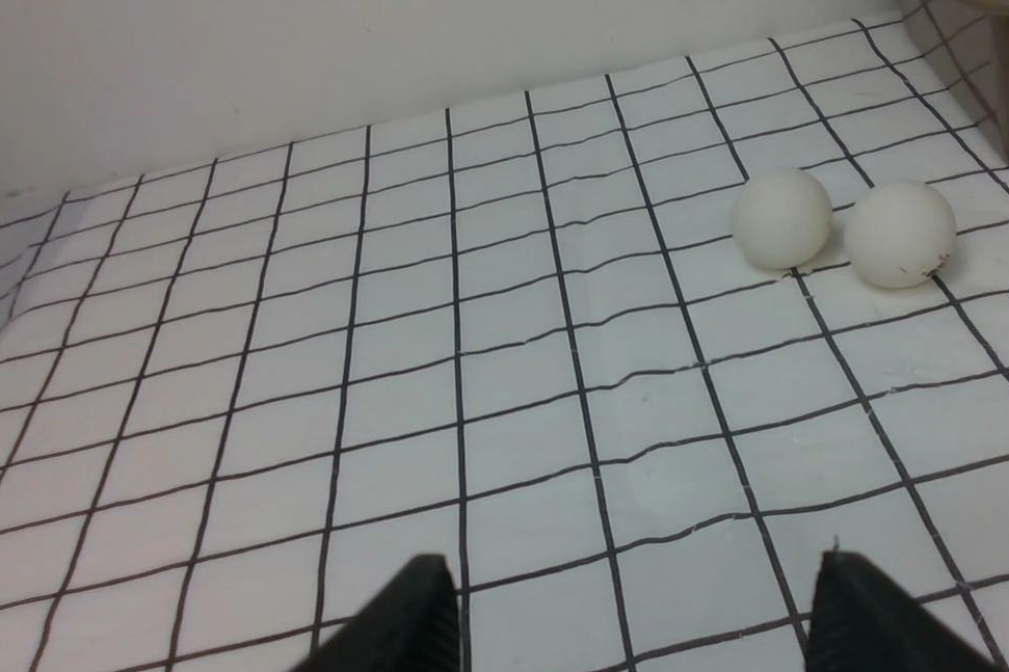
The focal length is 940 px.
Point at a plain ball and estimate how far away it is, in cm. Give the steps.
Location: (781, 214)
Edges: (733, 235), (831, 202)
Span in pixels = sqrt((831 - 733)^2 + (235 - 202)^2) = 103 px
True span: about 4.1 cm
Depth = focal length * true span / span in pixels = 940 * 4.1 / 103 = 37.4 cm
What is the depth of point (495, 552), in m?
0.308
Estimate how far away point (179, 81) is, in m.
0.543
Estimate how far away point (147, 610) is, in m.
0.317
